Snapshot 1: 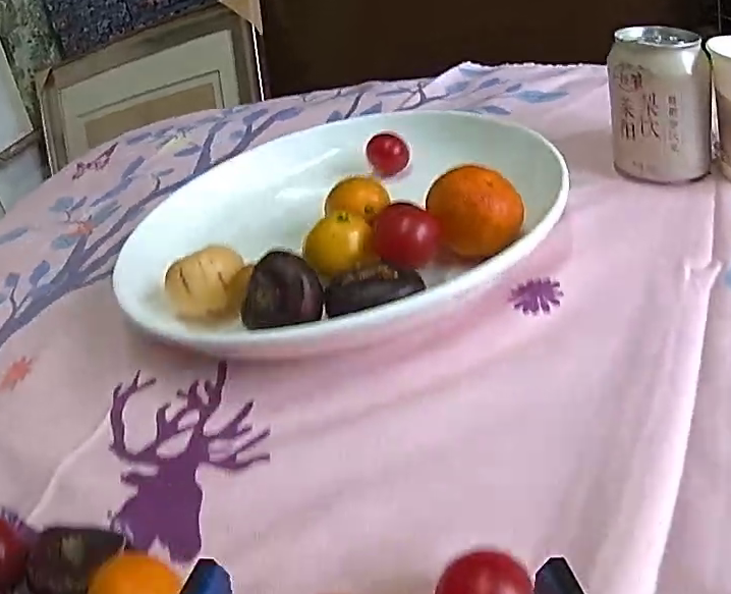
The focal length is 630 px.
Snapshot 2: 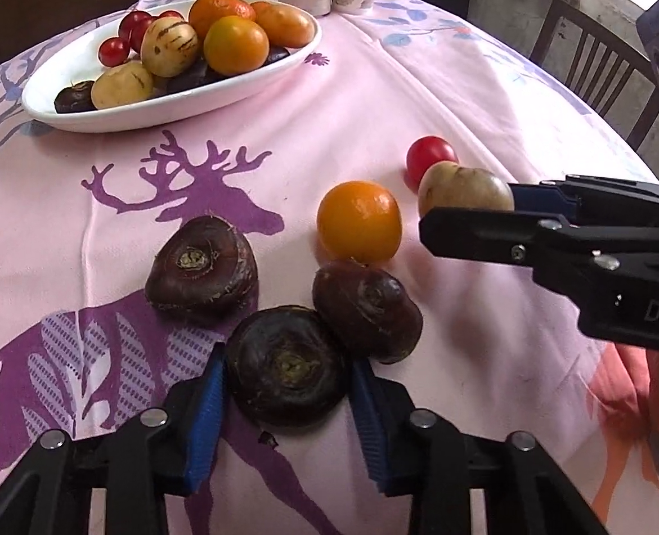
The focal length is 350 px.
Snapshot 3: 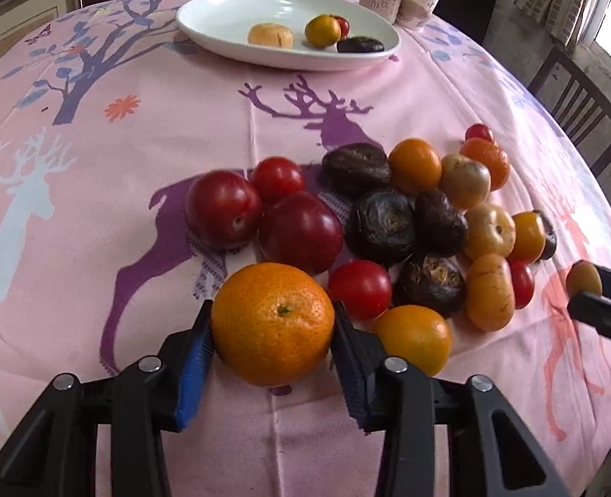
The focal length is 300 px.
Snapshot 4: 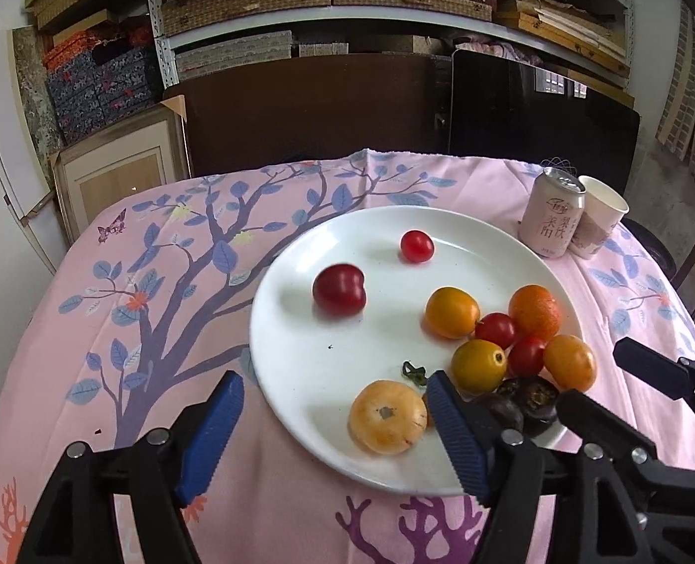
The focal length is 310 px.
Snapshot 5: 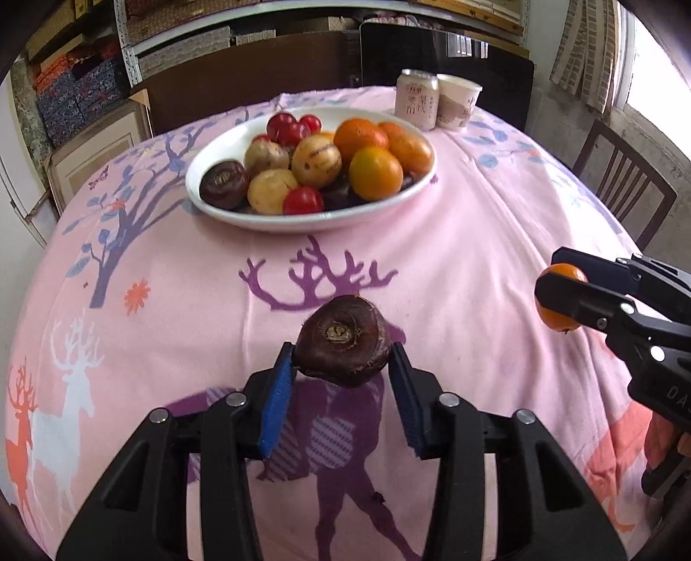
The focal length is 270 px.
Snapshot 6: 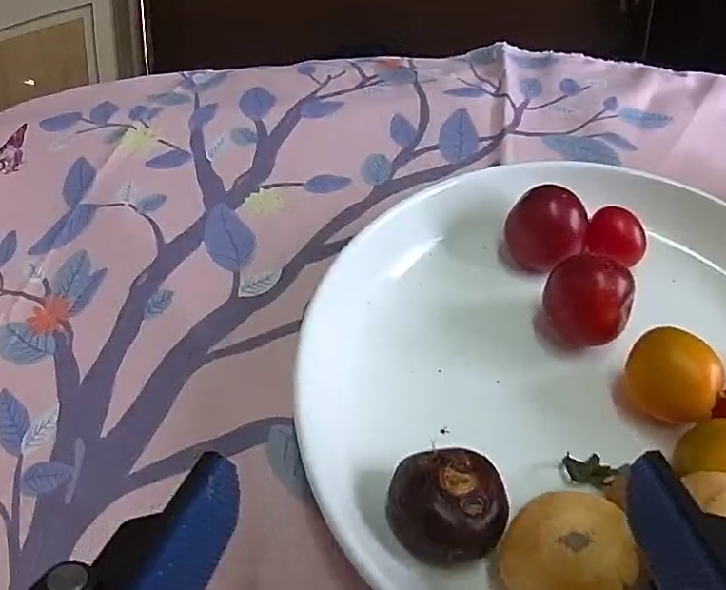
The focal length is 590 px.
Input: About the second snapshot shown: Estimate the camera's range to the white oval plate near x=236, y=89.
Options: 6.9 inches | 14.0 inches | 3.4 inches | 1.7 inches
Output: 6.9 inches
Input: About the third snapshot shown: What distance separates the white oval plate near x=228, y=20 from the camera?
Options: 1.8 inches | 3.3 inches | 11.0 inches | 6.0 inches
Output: 11.0 inches
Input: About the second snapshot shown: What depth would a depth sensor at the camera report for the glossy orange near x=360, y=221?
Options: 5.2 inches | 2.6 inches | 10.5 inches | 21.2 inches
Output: 5.2 inches
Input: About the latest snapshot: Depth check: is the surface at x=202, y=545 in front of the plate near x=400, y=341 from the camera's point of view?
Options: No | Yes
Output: Yes
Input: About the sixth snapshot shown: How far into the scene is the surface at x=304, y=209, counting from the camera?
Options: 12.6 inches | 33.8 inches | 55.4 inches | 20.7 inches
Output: 12.6 inches
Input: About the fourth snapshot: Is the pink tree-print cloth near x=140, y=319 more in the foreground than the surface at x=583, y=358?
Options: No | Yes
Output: No
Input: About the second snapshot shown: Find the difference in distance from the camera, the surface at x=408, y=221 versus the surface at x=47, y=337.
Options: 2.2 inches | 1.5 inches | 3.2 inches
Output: 2.2 inches
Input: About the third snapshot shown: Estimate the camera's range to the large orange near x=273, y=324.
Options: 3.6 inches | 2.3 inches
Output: 3.6 inches
